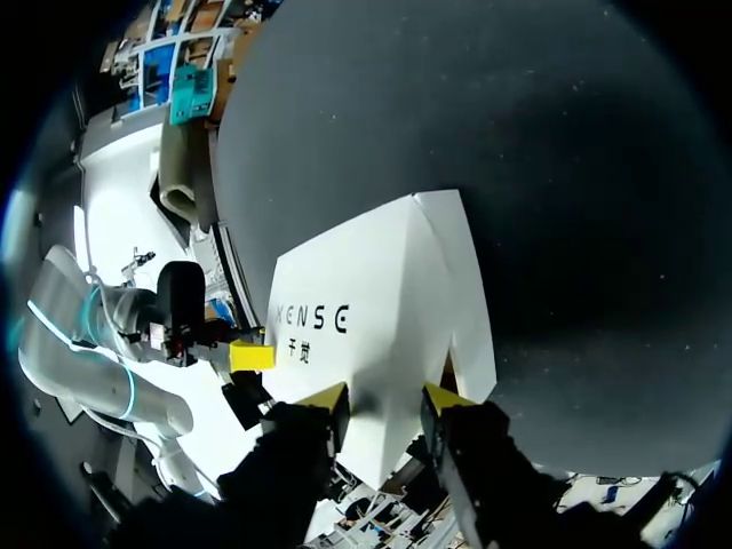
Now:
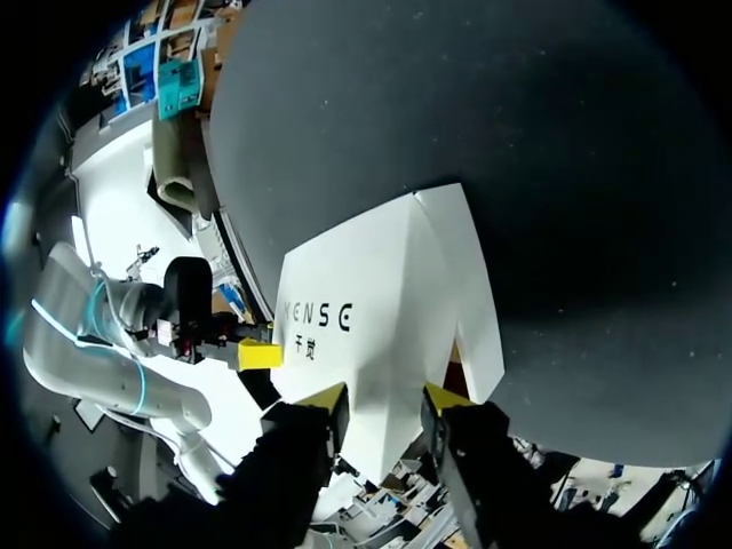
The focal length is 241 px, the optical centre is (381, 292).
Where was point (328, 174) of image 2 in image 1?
[330, 185]
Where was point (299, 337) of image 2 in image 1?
[292, 341]
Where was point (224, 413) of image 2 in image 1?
[205, 425]
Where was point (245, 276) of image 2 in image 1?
[237, 291]
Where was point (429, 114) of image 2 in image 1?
[430, 128]
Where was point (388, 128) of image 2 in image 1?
[391, 141]
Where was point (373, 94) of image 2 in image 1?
[379, 109]
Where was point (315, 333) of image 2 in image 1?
[309, 336]
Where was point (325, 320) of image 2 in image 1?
[320, 323]
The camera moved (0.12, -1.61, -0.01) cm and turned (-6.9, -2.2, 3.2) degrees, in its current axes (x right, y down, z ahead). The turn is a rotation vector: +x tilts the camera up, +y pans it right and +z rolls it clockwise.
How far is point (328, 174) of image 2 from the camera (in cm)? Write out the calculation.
In image 1: (330, 185)
Lens distortion: too large to triangulate
Depth by eye ≈ 19.6 cm
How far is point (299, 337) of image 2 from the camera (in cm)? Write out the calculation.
In image 1: (292, 341)
Lens distortion: too large to triangulate
Depth by eye ≈ 19.5 cm
